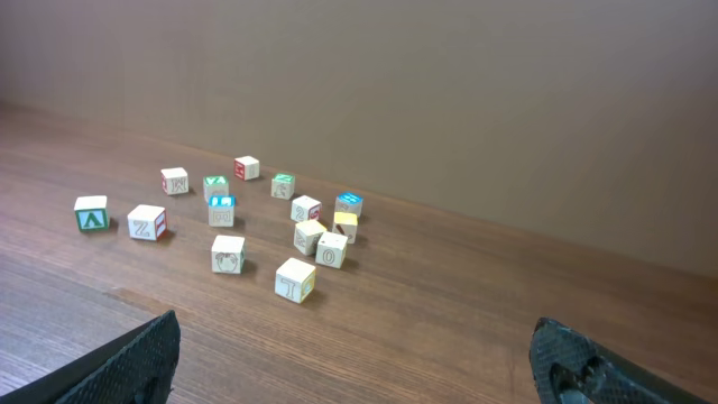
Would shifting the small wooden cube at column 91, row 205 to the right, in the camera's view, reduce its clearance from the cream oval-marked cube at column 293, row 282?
yes
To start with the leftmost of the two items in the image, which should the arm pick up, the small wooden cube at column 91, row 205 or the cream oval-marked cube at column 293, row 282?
the small wooden cube
